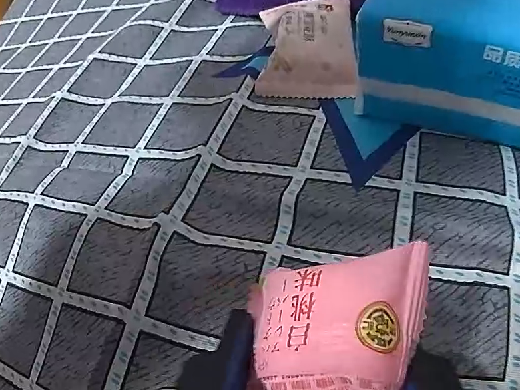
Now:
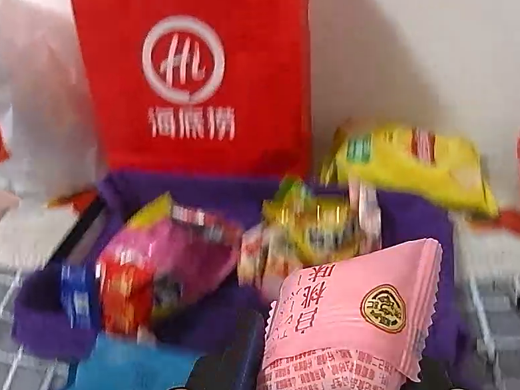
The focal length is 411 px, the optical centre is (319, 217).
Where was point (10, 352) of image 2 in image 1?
[211, 25]
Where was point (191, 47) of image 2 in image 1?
out of view
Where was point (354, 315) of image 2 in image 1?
moved
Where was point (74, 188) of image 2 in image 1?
out of view
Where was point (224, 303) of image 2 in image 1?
out of view
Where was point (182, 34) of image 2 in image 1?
out of view
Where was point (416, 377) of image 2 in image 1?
on the gripper
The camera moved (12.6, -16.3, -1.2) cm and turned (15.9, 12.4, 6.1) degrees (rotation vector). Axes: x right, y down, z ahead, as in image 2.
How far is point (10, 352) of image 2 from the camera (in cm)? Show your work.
In image 1: (211, 25)
Lens distortion: too large to triangulate
Depth ≈ 26.1 cm
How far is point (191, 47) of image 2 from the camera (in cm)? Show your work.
In image 1: out of view, so can't triangulate
Depth ≈ 33.4 cm
